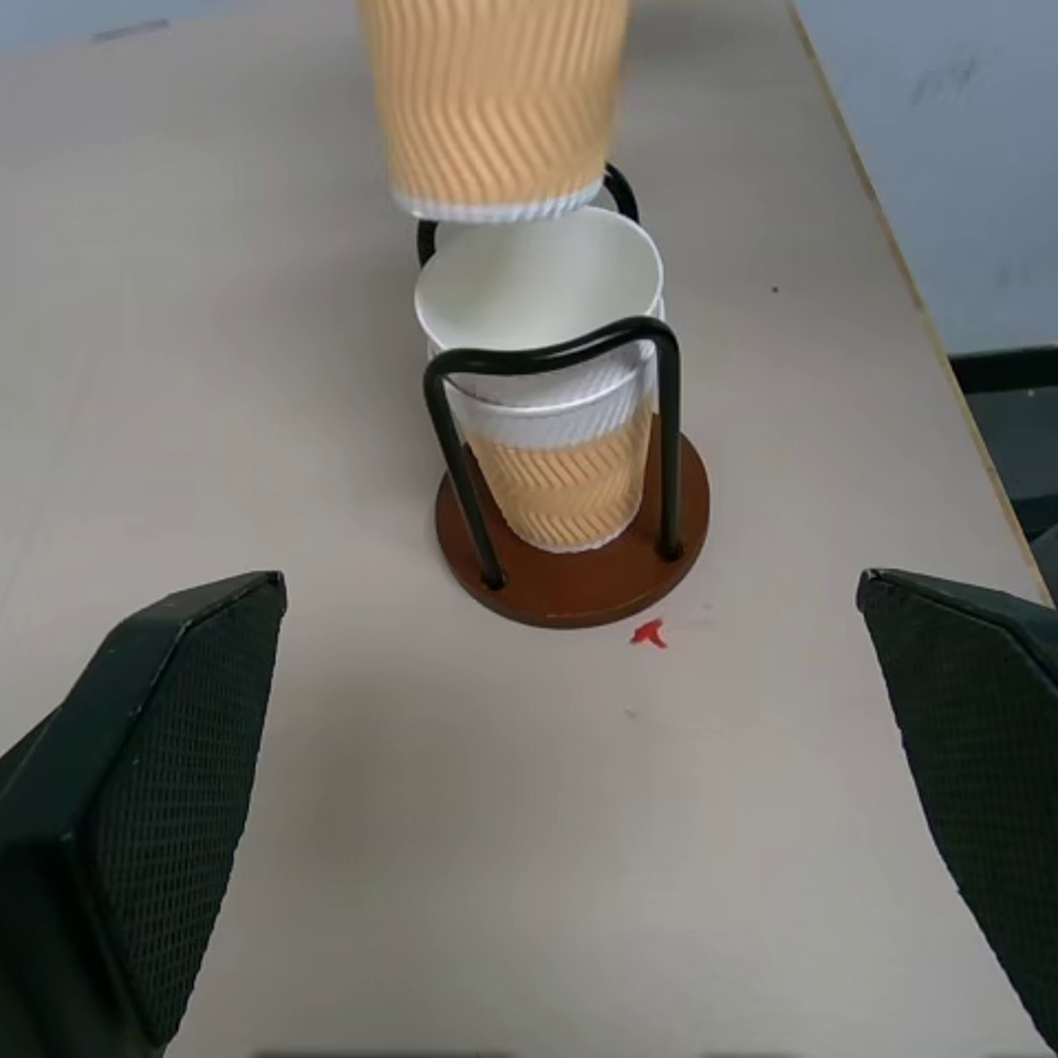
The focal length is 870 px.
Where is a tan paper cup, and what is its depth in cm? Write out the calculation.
Pixel: (499, 89)
Endpoints: (380, 111), (613, 111)
Size in the image = 613 − 380 = 233 px
Real size ≈ 5.0 cm
Distance = focal length × real size ÷ size in the image = 870 × 5.0 ÷ 233 = 18.7 cm
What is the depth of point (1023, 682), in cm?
7.3
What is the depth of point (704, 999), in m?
0.23
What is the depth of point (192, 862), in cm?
7.4
